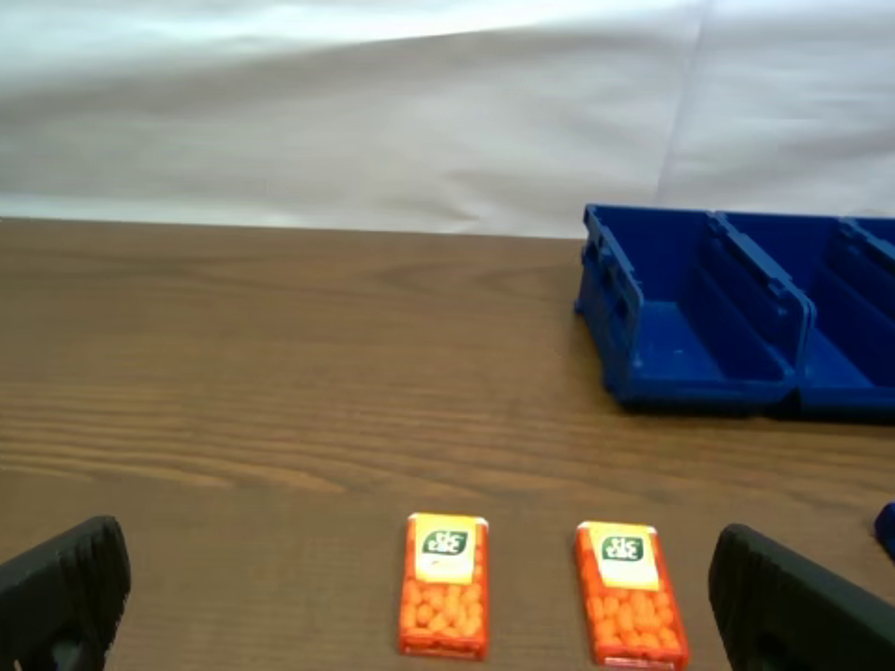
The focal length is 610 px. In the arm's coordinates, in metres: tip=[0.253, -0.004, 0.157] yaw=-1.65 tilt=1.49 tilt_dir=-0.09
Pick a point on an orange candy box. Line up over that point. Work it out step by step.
Orange candy box: pixel (446, 593)
Spot straight below the gripper: below the image
Error right in the image ≈ 0.016 m
Error up in the image ≈ 0.101 m
Image right, in the arm's axes = (cos(yaw), sin(yaw)) = (cos(-1.65), sin(-1.65)) = (-0.079, -0.997)
Image up, in the arm's axes = (-sin(yaw), cos(yaw)) = (0.997, -0.079)
Move = error right · image right + error up · image up = 0.016 · (-0.079, -0.997) + 0.101 · (0.997, -0.079) = (0.099, -0.024) m
Target = tip + move = (0.253, -0.004) + (0.099, -0.024) = (0.352, -0.028) m
Distance to move = √(0.099² + (-0.024)²) = 0.102 m
Lined up already (within 0.02 m)? 0.102 ≥ 0.02, so no
